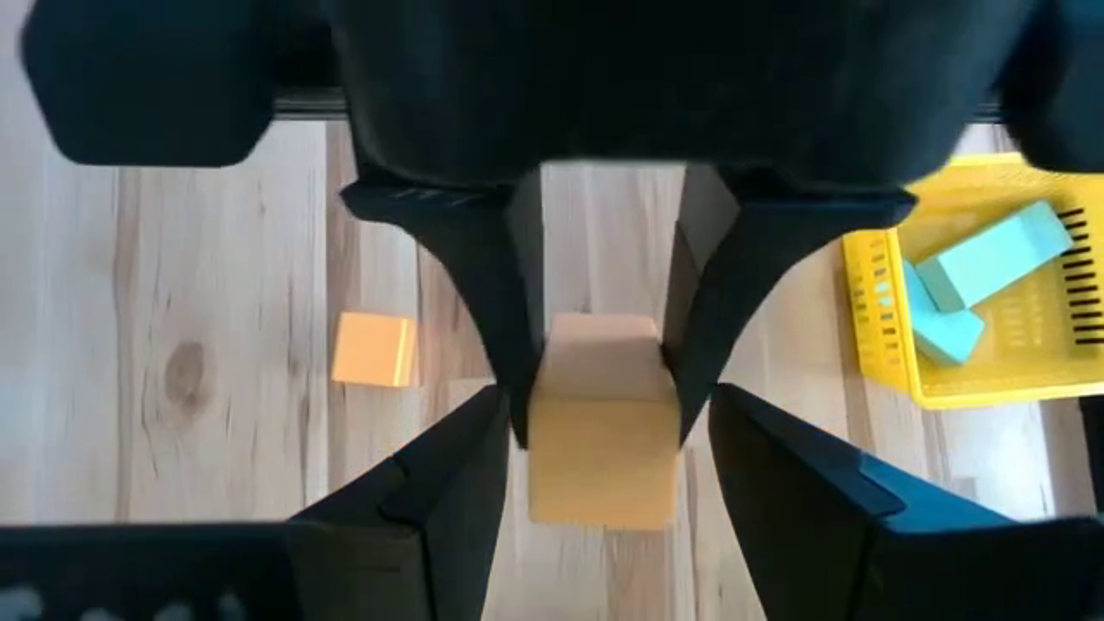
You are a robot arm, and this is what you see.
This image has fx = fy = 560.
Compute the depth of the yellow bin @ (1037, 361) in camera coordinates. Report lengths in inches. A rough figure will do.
12 inches
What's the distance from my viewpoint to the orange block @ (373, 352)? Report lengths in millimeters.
243 millimeters
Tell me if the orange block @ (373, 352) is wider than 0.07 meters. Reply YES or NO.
NO
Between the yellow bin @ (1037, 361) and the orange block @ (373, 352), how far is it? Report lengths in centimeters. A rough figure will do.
35 centimeters
